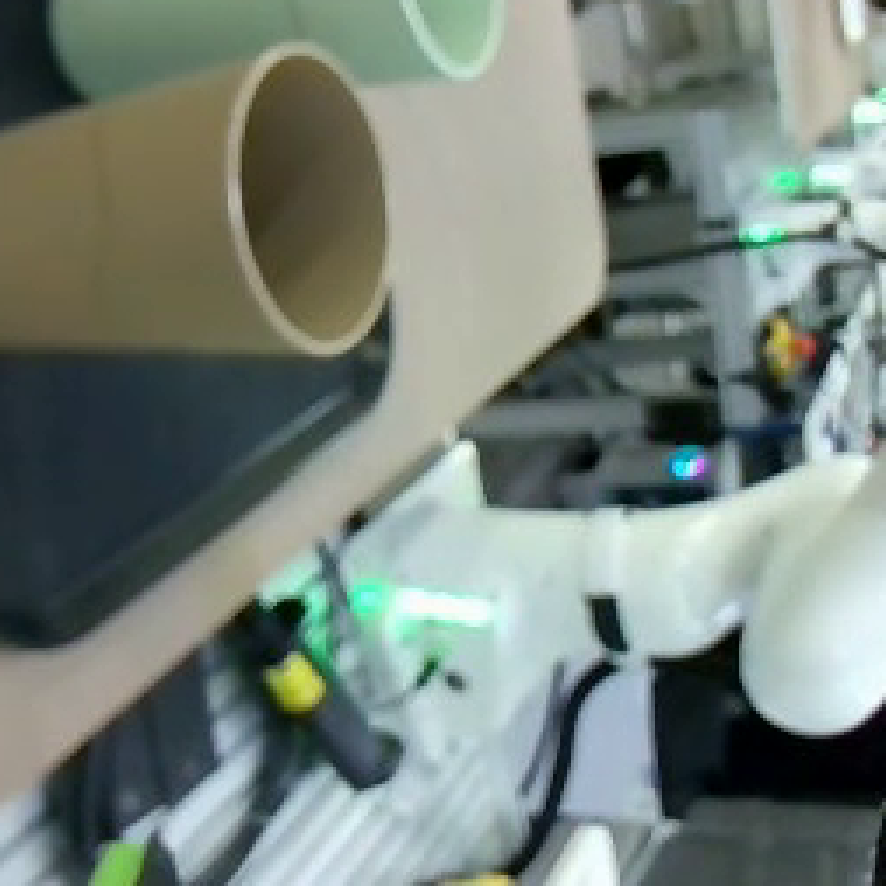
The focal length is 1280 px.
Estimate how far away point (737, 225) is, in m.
2.226
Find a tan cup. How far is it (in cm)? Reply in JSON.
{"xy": [187, 218], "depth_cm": 31.6}
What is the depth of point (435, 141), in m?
0.774
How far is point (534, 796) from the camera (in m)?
1.277
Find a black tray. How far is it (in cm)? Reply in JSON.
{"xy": [68, 481], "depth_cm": 48.0}
